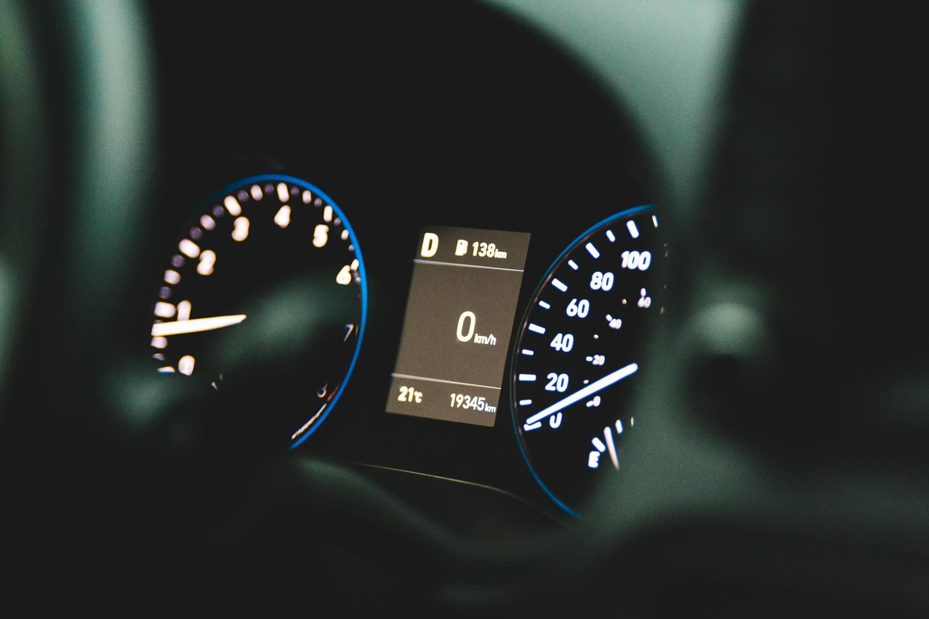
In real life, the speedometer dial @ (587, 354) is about 0.103 metres long.
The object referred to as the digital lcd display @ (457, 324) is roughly 0.072 metres long.
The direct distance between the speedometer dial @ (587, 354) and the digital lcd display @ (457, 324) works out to 0.053 metres.
